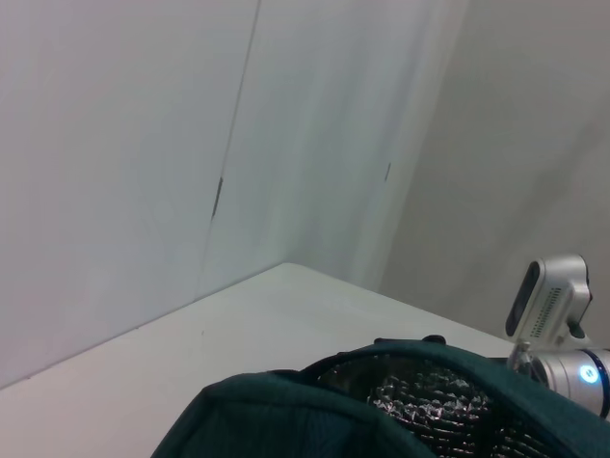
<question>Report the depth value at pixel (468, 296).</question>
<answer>About 157.8 centimetres</answer>
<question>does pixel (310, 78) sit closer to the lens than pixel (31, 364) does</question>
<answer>No</answer>
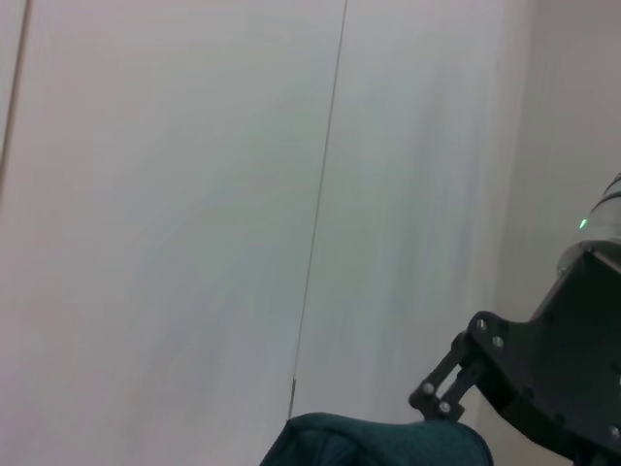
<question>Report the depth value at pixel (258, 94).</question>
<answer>About 52.9 centimetres</answer>
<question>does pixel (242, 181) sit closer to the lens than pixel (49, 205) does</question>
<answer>No</answer>
